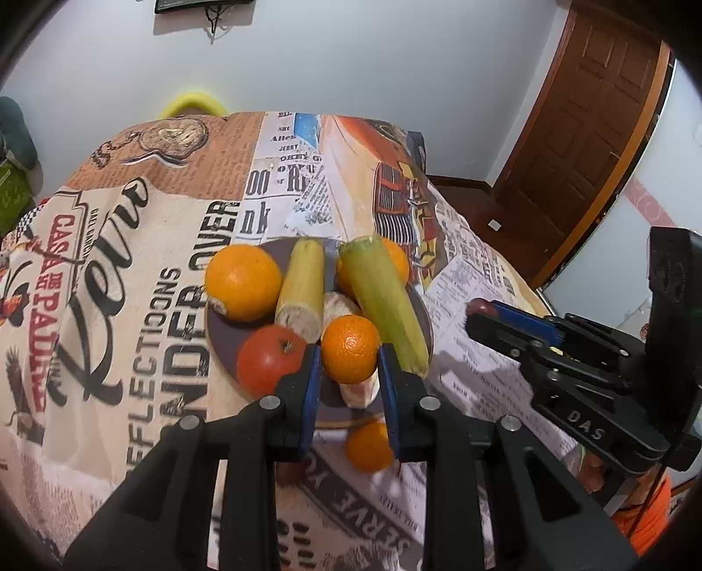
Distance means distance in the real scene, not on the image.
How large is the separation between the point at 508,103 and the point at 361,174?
1.855 m

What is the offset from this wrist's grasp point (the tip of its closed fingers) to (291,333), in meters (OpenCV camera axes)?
(-0.037, -0.004, 0.032)

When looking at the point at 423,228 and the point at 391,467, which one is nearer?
the point at 391,467

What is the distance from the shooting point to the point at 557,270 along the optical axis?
102.7cm

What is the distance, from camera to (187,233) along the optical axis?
0.263 metres

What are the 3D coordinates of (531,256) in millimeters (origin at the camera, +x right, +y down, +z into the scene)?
(1232, -184, 1547)

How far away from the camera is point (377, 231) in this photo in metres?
0.333

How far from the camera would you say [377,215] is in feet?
1.149

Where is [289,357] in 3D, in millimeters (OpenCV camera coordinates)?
(-36, 42, 148)

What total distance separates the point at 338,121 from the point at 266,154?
0.562ft

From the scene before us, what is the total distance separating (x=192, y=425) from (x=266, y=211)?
0.959 feet

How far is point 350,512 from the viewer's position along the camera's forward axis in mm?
132

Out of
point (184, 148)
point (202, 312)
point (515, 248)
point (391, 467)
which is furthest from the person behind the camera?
point (515, 248)

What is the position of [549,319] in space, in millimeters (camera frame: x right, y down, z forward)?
(131, 24, 143)

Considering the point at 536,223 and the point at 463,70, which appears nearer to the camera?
the point at 463,70

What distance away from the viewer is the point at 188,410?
0.153 meters

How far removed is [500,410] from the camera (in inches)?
8.15

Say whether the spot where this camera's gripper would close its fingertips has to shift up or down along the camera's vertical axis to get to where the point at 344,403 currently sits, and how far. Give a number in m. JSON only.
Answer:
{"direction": "down", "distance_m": 0.050}

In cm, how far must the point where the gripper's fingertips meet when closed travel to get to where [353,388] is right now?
6.1

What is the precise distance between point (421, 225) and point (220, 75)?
108.8cm

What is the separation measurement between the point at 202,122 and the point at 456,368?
0.550 m

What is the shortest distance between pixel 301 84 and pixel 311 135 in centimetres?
84.2

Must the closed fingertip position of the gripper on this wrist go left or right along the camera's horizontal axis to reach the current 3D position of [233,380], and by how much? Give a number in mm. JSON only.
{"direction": "left", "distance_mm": 79}

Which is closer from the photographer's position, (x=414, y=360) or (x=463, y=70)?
(x=414, y=360)

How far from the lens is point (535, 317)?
0.483ft

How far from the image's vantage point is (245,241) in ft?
0.926

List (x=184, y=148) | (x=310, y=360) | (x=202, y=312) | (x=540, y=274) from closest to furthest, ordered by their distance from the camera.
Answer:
(x=310, y=360)
(x=202, y=312)
(x=184, y=148)
(x=540, y=274)
